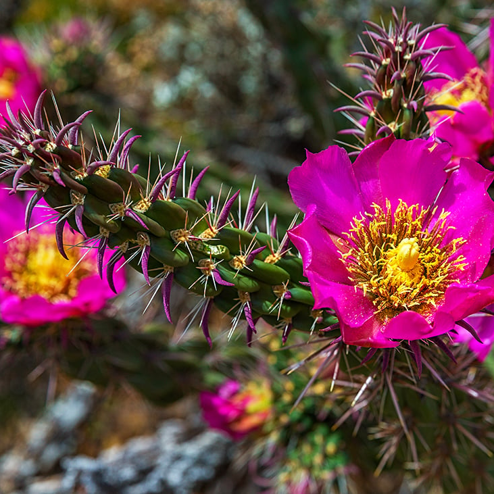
distance from camera to the yellow flower center @ (x=402, y=257)?
29 cm.

Tell me the distance between the camera and the surface at (x=463, y=119).
31 cm.

The surface at (x=99, y=215) — depth?
27 cm.

